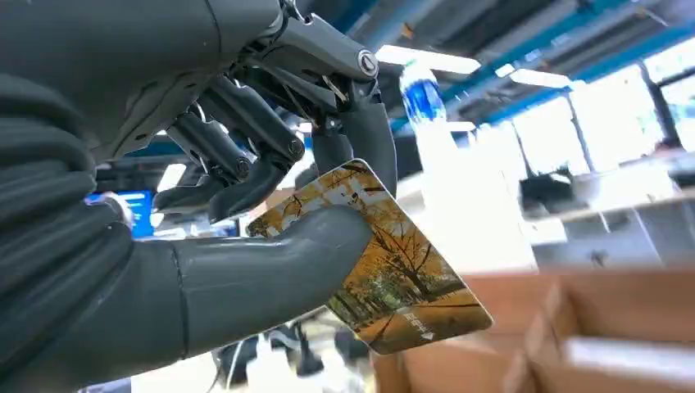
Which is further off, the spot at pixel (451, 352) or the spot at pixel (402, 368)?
The spot at pixel (402, 368), I'd say.
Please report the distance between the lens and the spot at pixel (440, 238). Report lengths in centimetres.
Close to 49.8 centimeters.
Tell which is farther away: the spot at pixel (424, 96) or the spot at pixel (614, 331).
The spot at pixel (424, 96), it's more distant.
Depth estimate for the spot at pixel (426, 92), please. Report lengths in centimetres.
Estimated at 59.0 centimeters.
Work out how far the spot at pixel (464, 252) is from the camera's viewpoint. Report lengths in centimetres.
51.7 centimeters from the camera.
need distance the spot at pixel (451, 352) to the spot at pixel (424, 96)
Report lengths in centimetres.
They're about 47.3 centimeters apart.
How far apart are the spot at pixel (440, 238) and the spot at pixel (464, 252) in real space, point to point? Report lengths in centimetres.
About 4.9 centimeters.
